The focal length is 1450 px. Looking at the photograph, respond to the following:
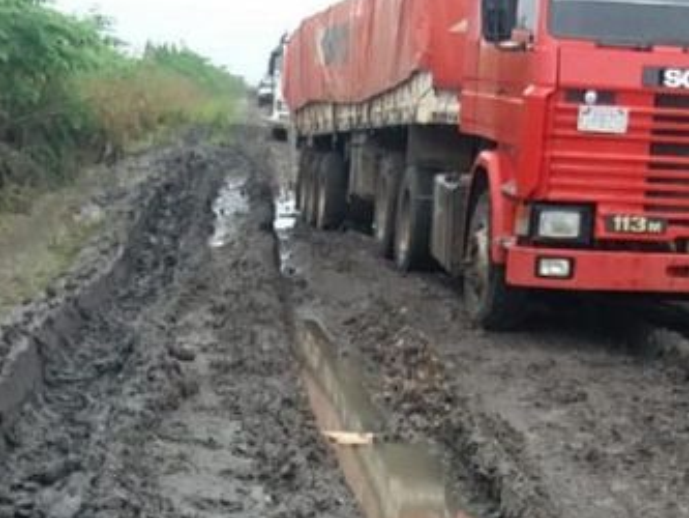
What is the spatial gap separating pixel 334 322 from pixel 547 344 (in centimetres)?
200

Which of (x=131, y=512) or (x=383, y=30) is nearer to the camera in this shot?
(x=131, y=512)

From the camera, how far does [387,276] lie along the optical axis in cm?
1368

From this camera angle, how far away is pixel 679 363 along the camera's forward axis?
9258 mm

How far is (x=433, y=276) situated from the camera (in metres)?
13.7

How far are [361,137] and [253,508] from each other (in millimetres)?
10161

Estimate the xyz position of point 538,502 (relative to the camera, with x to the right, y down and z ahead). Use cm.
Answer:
(86, 107, 637)

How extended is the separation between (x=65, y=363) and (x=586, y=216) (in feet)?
11.4

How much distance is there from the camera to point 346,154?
58.3ft

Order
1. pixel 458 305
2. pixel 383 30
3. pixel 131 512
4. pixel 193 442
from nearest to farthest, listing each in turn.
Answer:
pixel 131 512
pixel 193 442
pixel 458 305
pixel 383 30

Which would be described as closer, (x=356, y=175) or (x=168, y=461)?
(x=168, y=461)

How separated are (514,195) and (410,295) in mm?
3017

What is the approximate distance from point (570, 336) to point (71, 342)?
3.54 metres

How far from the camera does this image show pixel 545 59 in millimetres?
9140

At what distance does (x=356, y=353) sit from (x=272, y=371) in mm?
1353

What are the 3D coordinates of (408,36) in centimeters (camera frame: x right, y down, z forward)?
(58, -200, 1301)

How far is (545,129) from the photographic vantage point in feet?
30.2

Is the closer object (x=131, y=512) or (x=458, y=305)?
(x=131, y=512)

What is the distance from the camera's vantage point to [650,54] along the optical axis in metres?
9.17

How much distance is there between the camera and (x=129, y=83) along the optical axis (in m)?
34.0

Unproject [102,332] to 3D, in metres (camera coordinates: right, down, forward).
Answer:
(-1.73, 0.52, 10.37)

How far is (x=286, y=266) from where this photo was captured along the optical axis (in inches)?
593

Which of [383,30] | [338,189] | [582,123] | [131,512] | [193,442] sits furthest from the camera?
[338,189]
